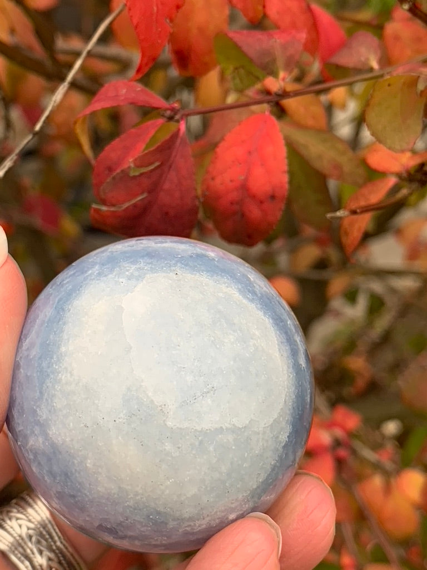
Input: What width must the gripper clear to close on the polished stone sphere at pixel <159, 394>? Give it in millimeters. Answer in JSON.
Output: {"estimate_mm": 68}
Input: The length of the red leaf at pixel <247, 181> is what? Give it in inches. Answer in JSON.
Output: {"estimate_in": 1.3}
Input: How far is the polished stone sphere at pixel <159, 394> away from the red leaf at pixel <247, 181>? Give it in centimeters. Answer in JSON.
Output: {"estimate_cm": 6.1}
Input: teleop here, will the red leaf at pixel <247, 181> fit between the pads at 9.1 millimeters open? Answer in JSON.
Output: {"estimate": false}
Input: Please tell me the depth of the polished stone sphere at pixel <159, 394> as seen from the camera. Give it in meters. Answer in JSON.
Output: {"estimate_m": 0.182}
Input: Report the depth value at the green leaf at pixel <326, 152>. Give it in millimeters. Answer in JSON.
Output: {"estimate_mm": 222}
